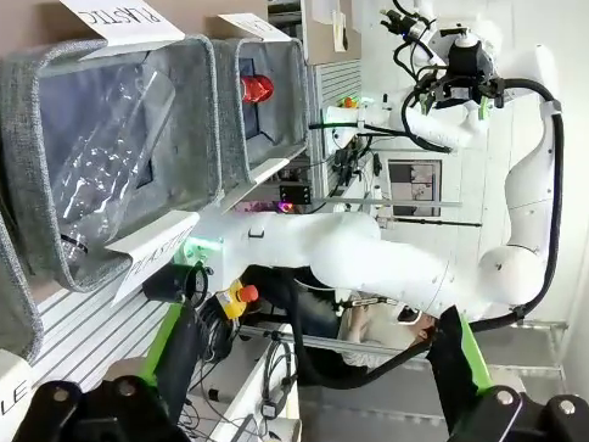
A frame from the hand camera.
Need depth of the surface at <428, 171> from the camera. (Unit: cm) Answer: Close to 275.6 centimeters.
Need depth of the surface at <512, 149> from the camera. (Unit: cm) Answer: Close to 322.3 centimeters.
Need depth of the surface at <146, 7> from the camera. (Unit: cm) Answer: Close to 45.3 centimeters.
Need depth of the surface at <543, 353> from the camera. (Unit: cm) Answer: Close to 322.1 centimeters.
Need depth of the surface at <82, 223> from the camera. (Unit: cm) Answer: Close to 46.6 centimeters.
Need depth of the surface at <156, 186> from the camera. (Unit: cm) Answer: Close to 58.9 centimeters.
